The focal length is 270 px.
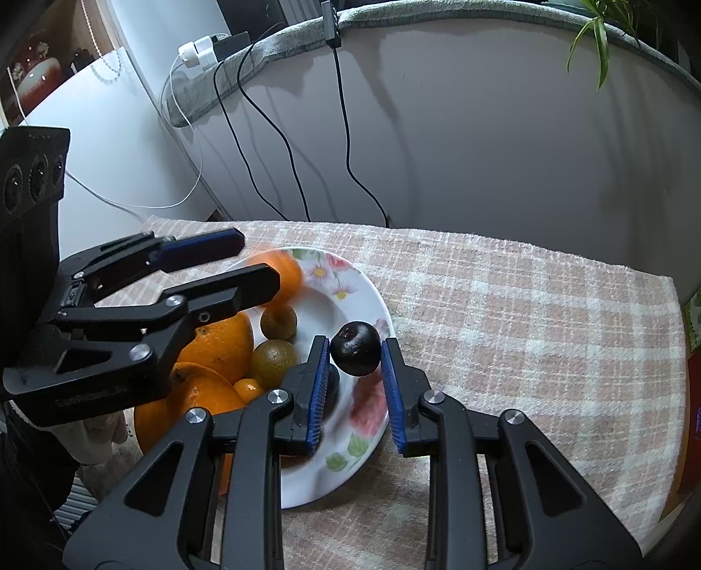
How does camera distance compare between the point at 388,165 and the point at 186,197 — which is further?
the point at 186,197

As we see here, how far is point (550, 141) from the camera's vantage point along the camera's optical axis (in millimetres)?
235

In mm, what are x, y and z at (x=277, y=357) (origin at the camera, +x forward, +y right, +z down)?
(146, -43, 46)

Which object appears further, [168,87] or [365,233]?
[168,87]

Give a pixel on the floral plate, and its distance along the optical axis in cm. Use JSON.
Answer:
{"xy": [350, 456], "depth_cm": 10.8}

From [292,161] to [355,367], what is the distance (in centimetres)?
41.6

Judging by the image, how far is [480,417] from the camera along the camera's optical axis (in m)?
0.072

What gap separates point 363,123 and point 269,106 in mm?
158

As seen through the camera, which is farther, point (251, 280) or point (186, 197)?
point (186, 197)

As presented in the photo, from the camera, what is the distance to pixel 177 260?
0.128m

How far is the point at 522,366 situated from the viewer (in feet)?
0.444

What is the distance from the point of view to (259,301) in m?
0.116

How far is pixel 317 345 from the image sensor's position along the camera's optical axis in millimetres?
111

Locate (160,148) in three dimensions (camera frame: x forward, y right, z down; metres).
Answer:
(0.440, -0.430, -0.288)

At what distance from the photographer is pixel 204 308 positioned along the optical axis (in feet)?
0.300

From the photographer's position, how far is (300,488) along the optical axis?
103 mm

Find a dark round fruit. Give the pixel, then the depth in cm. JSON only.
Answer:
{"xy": [355, 348], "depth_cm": 11.7}

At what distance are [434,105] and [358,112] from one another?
10.6 cm

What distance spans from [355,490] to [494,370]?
0.109 meters
